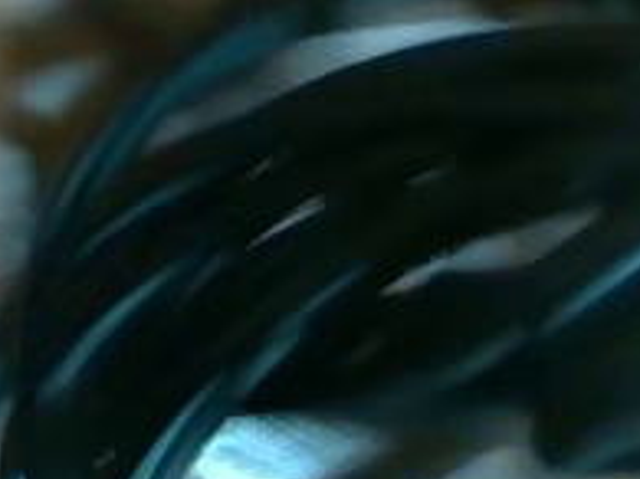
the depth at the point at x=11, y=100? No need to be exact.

about 0.08 m

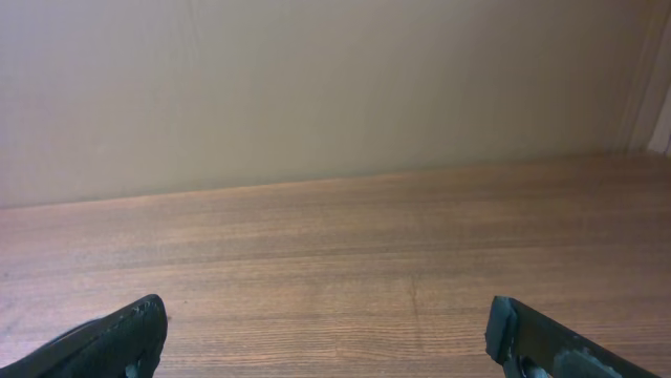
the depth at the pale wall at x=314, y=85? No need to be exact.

about 0.57 m

